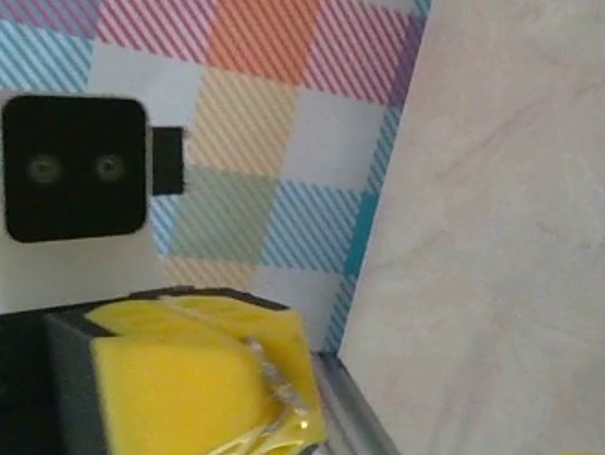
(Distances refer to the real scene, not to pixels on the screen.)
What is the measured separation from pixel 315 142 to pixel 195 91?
11.9cm

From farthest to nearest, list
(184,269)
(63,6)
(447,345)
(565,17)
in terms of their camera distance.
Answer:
1. (184,269)
2. (63,6)
3. (447,345)
4. (565,17)

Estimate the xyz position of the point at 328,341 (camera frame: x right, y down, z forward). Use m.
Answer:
(0.028, 0.118, 0.756)

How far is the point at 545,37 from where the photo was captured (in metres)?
0.435

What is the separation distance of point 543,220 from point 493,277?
2.30 inches

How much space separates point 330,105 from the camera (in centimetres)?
67.4

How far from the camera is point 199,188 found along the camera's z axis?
66.7 cm

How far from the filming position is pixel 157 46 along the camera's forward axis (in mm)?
618

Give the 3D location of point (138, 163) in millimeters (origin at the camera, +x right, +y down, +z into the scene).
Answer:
(-48, -19, 221)

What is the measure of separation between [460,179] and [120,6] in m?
0.309

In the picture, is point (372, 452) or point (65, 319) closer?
point (65, 319)

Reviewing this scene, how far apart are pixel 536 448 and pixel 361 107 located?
1.246 ft

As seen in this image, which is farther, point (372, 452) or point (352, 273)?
point (352, 273)

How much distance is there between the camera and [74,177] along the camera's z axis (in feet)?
0.696

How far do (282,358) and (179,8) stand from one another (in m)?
0.515

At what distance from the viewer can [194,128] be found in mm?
648

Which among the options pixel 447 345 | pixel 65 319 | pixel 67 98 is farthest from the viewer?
pixel 447 345

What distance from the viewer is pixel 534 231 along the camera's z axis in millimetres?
423

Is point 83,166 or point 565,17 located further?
point 565,17

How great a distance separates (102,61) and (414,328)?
13.09 inches

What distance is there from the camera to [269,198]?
0.687 m

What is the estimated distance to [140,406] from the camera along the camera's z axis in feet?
0.500

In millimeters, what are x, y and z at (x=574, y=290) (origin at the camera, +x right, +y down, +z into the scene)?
(149, 34, 382)
